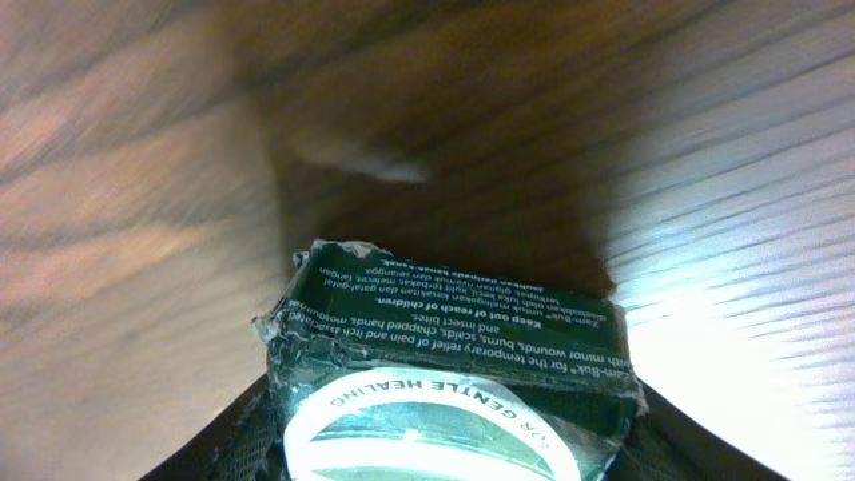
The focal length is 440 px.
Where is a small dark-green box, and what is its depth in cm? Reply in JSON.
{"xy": [454, 321], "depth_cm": 7.2}
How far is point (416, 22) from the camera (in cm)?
6.4
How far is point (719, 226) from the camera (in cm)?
7.4
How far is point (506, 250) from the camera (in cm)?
8.4
